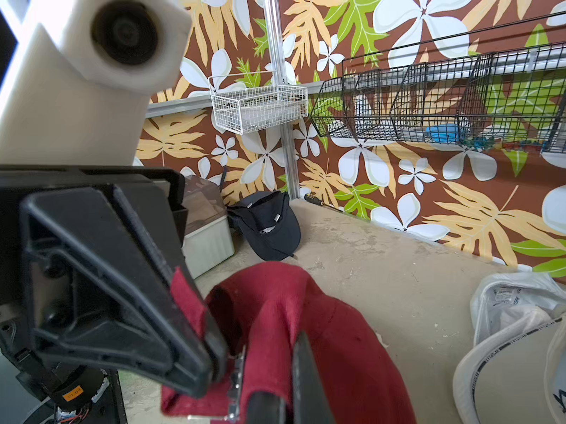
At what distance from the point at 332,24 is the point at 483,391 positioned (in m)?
0.780

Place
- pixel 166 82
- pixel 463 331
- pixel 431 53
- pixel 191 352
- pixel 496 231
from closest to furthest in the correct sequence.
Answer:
pixel 191 352 → pixel 166 82 → pixel 463 331 → pixel 431 53 → pixel 496 231

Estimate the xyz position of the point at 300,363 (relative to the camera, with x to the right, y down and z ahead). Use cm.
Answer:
(0.6, 4.4, 7.5)

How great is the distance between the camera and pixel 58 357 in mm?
94

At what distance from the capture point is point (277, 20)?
77.9cm

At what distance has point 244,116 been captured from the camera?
644mm

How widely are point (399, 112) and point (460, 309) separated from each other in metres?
0.441

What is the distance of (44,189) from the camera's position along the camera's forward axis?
8.7 cm

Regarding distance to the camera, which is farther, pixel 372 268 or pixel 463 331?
pixel 372 268

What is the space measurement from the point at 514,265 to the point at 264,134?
0.798 m

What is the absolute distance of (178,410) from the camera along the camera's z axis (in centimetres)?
9.2

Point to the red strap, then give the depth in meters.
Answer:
(187,295), 0.083 meters

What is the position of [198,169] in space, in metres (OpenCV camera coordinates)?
(-0.270, -0.129, 0.770)

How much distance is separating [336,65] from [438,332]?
66.5cm

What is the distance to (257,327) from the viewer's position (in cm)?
8.7

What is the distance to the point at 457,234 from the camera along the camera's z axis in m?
0.613

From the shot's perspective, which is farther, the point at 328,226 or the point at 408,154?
the point at 328,226

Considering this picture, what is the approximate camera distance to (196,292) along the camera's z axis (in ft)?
0.283
